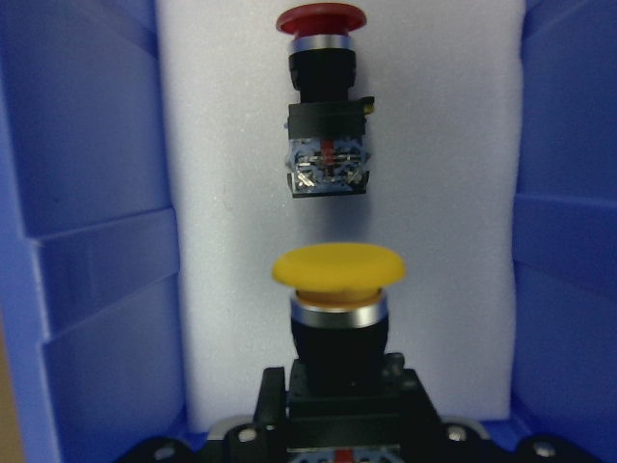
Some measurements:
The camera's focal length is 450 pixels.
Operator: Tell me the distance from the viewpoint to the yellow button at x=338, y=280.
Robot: 12.5 centimeters, roughly.
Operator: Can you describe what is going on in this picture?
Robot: A black gripper reaches into a blue plastic bin lined with a white, foam-like sheet. Two push buttons with wide, mushroom-shaped caps are in view, one yellow and one red. The yellow one is at the gripper, while the red one lies further up on the white lining.
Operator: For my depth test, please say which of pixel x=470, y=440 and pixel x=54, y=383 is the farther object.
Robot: pixel x=54, y=383
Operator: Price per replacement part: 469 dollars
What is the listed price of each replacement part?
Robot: Each replacement part is listed at 469 dollars.
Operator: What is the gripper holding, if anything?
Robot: The gripper is holding a push button with a yellow mushroom-shaped cap.
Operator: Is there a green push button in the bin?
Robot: No, there is no green push button in the bin.
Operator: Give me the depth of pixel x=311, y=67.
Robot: Roughly 18.5 centimeters from the viewpoint.
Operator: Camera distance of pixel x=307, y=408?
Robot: Its depth is about 12.4 centimeters.
